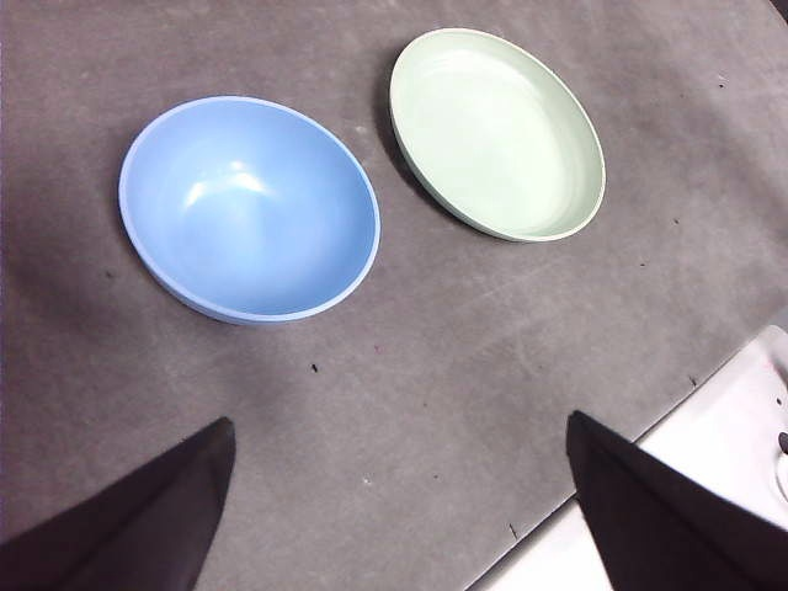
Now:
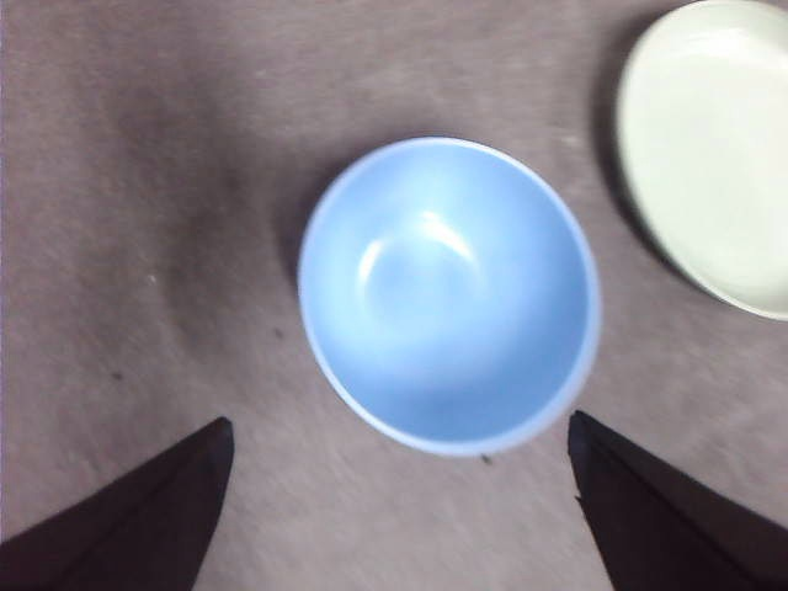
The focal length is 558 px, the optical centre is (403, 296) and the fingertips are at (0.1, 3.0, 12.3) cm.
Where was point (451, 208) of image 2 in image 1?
[254, 158]
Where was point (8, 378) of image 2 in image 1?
out of view
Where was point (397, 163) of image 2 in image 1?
[199, 114]
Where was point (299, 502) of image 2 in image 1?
[137, 414]
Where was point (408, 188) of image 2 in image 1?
[215, 142]
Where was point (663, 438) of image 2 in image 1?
[462, 343]
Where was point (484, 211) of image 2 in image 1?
[284, 160]
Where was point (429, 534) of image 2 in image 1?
[269, 433]
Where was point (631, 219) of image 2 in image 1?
[415, 184]
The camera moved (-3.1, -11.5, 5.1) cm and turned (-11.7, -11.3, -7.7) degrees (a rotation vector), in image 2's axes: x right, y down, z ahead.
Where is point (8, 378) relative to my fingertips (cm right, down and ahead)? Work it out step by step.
Same point in image 1: out of view, so can't triangulate
Depth by eye ≈ 24.7 cm
Right of the camera = (x − centre x) × depth ÷ focal length = (8 − 403) × 24.7 ÷ 558 = -17.5 cm
Down from the camera = (y − centre y) × depth ÷ focal length = (378 − 296) × 24.7 ÷ 558 = 3.6 cm
From the fingertips = (right, down, depth) − fingertips = (-17.5, 3.6, 24.7) − (0.1, 3.0, 12.3) = (-17.6, 0.6, 12.4) cm
Between the fingers? no
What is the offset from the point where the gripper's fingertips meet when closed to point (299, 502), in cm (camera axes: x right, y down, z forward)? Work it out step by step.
Same point in image 1: (137, 414)
Lens distortion: small
Without the rotation = (137, 414) rotated by (11.7, 11.3, 7.7) degrees = (260, 268)
Shift in y = 268 − 502 = -234 px
Pixels from centre = 268 − 296 = -28 px
Depth = (focal length × move down − pixels from centre × move ahead) ÷ shift = (558 × (-11.5) − (-28) × 5.1) ÷ (-234) = (-6417 − (-142.8)) ÷ (-234) = -6274.2 ÷ (-234) = 26.8 cm
Right of the camera = (x − centre x) × depth ÷ focal length = (299 − 403) × 26.8 ÷ 558 = -5.0 cm
Down from the camera = (y − centre y) × depth ÷ focal length = (502 − 296) × 26.8 ÷ 558 = 9.9 cm
From the fingertips = (right, down, depth) − fingertips = (-5.0, 9.9, 26.8) − (0.1, 3.0, 12.3) = (-5.1, 6.9, 14.5) cm
Between the fingers? no
